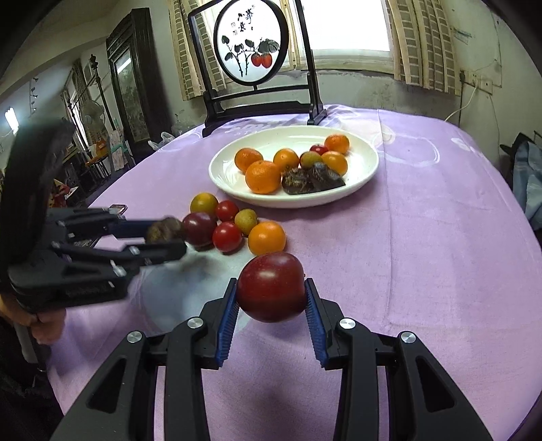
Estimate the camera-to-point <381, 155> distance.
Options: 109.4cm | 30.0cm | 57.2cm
30.0cm
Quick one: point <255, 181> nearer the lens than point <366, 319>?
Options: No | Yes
No
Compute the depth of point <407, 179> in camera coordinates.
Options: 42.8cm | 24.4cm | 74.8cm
24.4cm
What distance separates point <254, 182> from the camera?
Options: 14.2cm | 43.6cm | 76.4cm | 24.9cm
24.9cm
